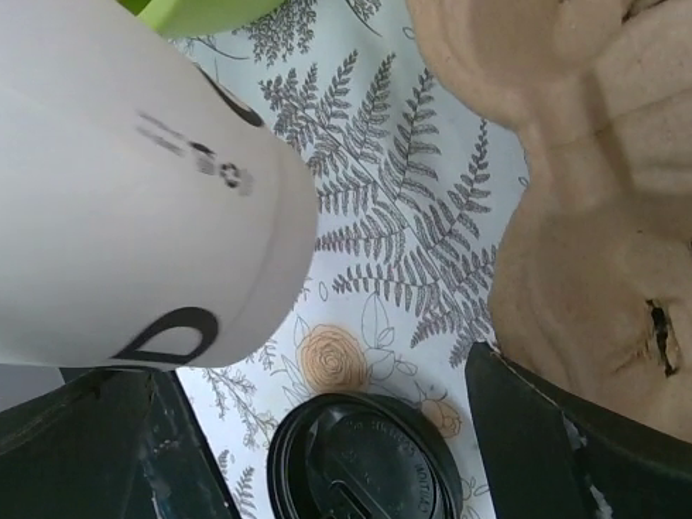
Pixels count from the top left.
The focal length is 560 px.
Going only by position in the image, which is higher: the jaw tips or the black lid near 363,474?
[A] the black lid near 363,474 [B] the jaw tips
B
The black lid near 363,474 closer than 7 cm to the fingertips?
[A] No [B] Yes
A
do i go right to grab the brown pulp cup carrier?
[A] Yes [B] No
A
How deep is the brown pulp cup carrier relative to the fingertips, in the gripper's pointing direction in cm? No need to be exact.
3 cm
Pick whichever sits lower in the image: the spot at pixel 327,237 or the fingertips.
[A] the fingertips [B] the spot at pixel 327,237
A
